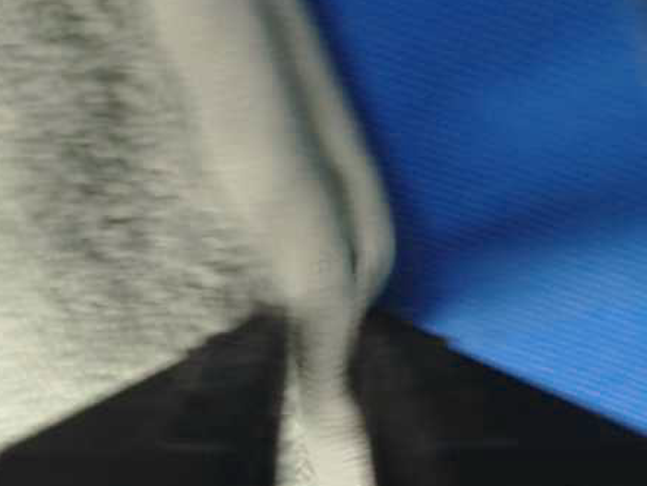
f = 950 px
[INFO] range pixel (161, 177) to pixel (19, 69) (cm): 2.6
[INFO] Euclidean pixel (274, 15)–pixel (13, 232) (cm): 5.4
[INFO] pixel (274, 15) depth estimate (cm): 13.7
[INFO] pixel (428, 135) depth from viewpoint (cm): 14.6
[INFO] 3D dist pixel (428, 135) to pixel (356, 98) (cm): 1.2
